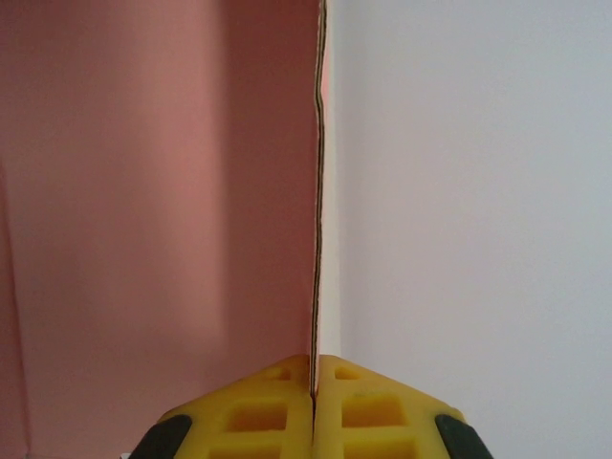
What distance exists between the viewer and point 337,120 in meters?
0.491

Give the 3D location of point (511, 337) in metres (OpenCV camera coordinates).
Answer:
(0.282, 0.150, 0.514)

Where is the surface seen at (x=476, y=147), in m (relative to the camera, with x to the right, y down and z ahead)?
(0.213, -0.102, 0.468)

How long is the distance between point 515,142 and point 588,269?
0.180 m

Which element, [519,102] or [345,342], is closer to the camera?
[519,102]

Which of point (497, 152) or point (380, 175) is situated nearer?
point (497, 152)

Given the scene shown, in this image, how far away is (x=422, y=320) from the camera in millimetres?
560

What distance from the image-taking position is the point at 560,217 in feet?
1.481

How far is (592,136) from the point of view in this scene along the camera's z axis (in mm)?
418

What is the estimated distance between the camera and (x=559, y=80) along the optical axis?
0.416 metres

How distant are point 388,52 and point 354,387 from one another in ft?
1.591

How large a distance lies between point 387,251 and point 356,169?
131 millimetres

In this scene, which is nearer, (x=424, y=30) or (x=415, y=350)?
(x=424, y=30)

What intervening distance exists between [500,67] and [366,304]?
36.8 centimetres

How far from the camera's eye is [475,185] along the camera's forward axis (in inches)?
18.92

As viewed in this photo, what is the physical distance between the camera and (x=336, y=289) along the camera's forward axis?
550 mm

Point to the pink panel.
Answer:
(153,192)

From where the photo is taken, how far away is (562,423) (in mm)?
516
